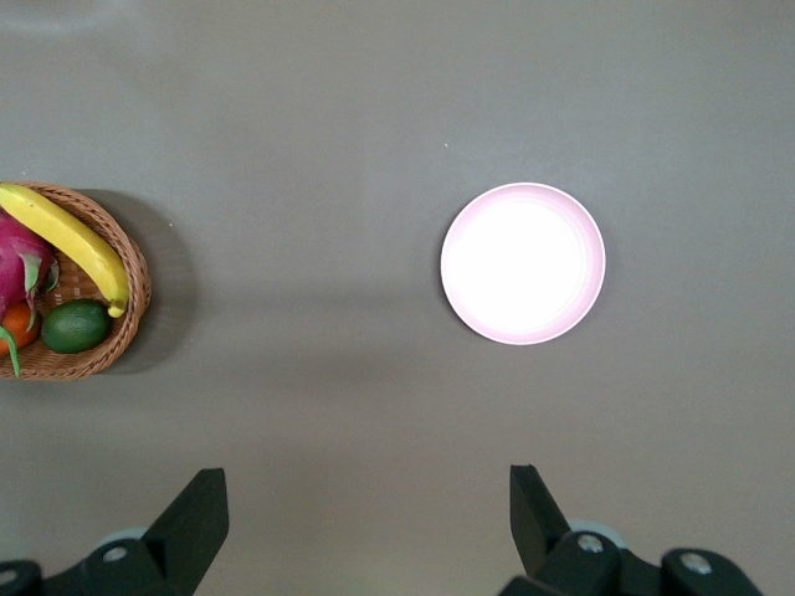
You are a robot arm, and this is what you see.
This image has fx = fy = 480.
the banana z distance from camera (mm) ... 549
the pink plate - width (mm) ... 195
